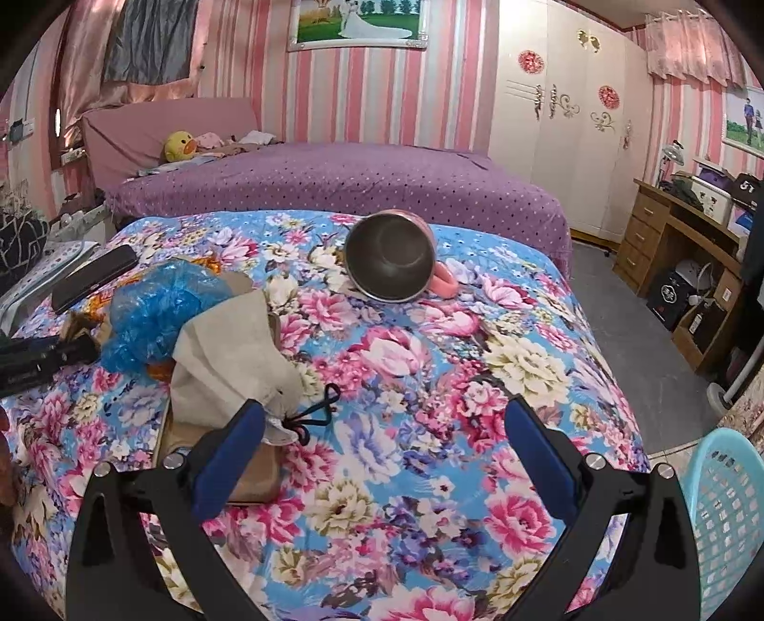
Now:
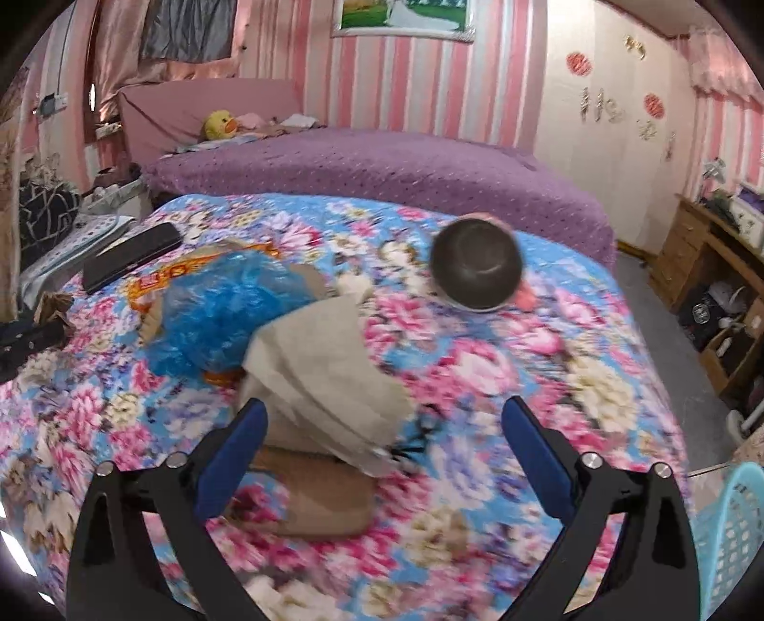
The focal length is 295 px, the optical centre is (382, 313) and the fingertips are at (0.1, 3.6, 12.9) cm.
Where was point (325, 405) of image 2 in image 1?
[232, 385]
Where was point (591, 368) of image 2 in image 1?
[512, 345]
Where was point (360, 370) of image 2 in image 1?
[264, 353]
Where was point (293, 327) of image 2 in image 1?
[210, 320]
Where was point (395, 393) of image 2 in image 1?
[291, 372]
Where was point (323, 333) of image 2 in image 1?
[235, 324]
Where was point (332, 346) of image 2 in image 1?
[242, 335]
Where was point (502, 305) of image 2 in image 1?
[419, 294]
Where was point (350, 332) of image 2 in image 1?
[259, 323]
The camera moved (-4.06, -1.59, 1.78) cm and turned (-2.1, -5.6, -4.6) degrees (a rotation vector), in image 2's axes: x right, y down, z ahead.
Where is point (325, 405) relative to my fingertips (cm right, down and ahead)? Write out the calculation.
Same point in image 1: (232, 385)
Lens distortion: too large to triangulate
Depth by eye ≈ 12.0 cm
Right of the camera ≈ -2.4 cm
Down from the camera ≈ 3.9 cm
Offset = (right, down, depth) - fingertips = (-2.4, 3.9, 12.0) - (0.1, 3.6, 12.9) = (-2.5, 0.3, -0.9) cm
Would the fingertips close on that exact spot? maybe
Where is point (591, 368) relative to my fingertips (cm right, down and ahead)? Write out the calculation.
Same point in image 1: (512, 345)
Lens distortion: too large to triangulate
Depth by eye ≈ 18.0 cm
Right of the camera ≈ 15.8 cm
Down from the camera ≈ 4.2 cm
Offset = (right, down, depth) - fingertips = (15.8, 4.2, 18.0) - (0.1, 3.6, 12.9) = (15.7, 0.6, 5.1) cm
Would the fingertips close on that exact spot? no
